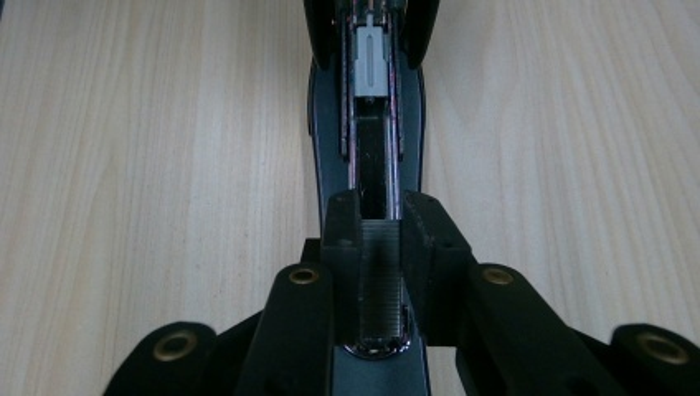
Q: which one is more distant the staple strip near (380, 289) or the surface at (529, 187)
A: surface at (529, 187)
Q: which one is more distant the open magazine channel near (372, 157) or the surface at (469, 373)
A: open magazine channel near (372, 157)
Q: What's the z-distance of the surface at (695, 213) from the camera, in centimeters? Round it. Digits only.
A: 16
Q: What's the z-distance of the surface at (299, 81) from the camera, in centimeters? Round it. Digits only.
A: 18
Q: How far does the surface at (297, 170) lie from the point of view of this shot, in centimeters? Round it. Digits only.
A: 17
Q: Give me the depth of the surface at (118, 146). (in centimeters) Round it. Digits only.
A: 17
